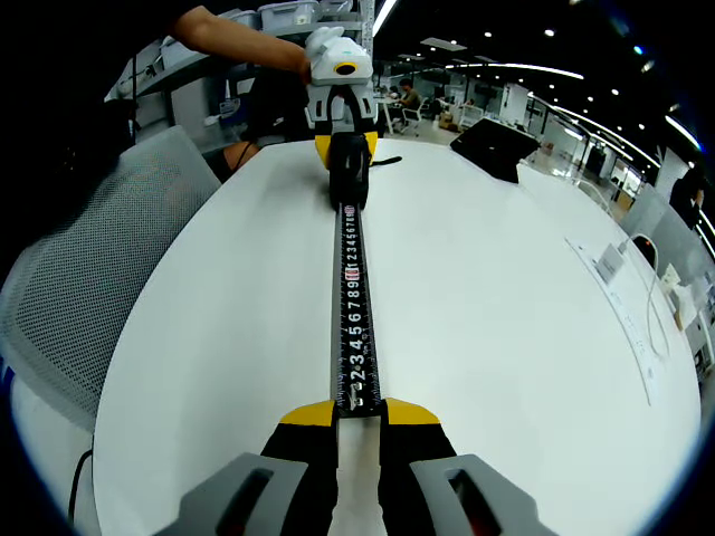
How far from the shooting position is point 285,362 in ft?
0.47

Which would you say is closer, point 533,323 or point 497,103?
point 533,323

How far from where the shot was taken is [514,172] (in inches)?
15.64

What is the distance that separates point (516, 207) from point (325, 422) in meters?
0.42

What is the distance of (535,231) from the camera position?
0.28m

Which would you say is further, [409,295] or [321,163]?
[321,163]

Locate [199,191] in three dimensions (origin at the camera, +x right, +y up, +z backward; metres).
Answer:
(-0.273, 0.159, -0.309)

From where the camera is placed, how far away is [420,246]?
229mm

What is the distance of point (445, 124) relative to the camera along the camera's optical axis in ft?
13.08

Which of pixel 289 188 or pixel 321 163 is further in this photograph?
pixel 321 163

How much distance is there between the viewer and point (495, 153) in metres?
0.42

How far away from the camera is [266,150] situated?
497 millimetres

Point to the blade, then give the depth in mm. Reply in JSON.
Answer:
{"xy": [354, 303], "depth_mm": 166}

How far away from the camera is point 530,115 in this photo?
333.1 cm

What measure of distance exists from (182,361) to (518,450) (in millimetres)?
245

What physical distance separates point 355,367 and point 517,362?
124 millimetres

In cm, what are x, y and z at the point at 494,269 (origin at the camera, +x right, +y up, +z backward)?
(13.5, 1.6, -21.3)

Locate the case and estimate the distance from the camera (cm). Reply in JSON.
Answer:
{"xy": [349, 168], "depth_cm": 23.2}

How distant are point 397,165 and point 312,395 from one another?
402mm
